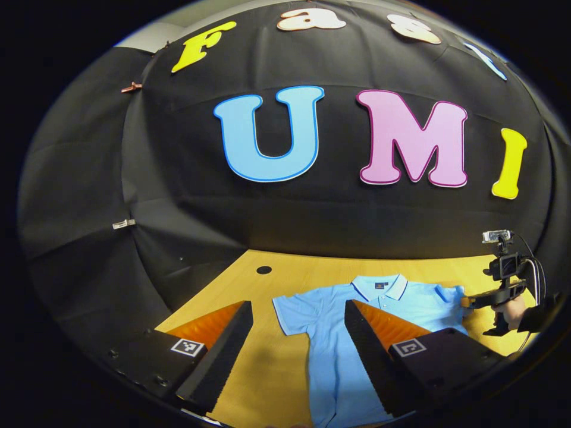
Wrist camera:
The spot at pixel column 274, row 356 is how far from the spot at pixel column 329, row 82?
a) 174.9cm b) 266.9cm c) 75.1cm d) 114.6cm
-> c
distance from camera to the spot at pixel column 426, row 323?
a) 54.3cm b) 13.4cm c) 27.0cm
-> c
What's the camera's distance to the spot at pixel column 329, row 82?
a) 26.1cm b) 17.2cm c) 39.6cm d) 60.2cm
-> c
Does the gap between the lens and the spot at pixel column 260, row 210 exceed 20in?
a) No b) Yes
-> b
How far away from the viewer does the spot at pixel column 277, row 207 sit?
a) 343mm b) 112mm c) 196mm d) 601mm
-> d
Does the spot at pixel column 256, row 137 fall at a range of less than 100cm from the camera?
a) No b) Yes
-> b
